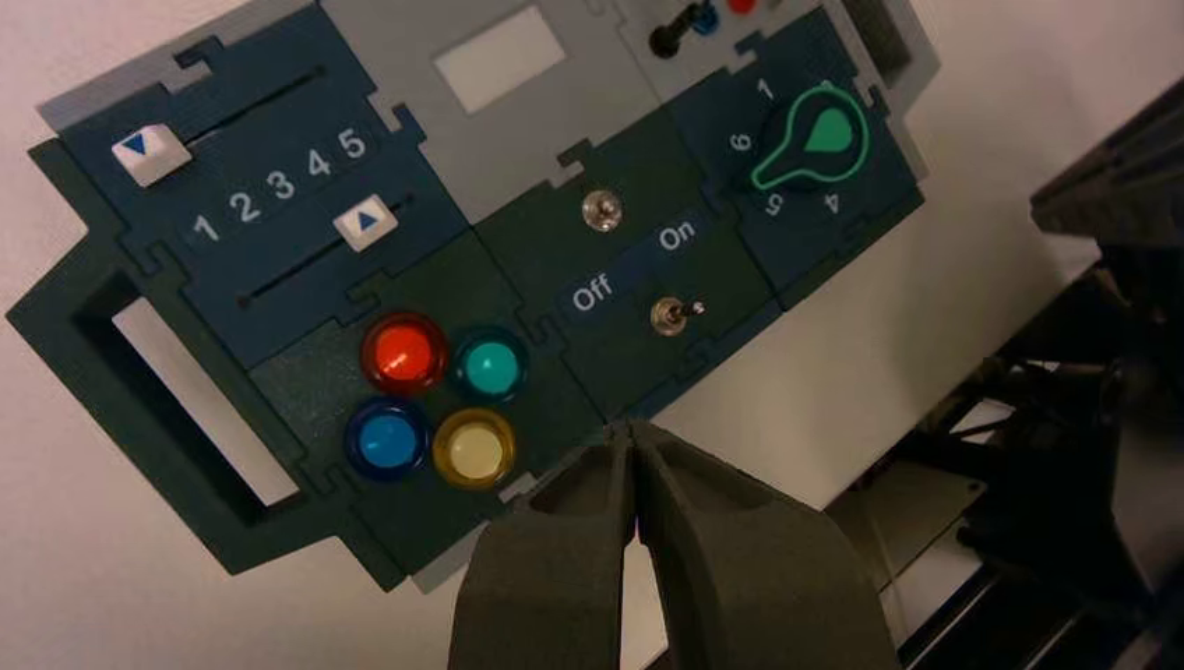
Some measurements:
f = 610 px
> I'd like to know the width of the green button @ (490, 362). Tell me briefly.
The green button @ (490, 362) measures 0.8 inches across.
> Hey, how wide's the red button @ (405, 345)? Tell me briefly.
For the red button @ (405, 345), the width is 1.2 inches.
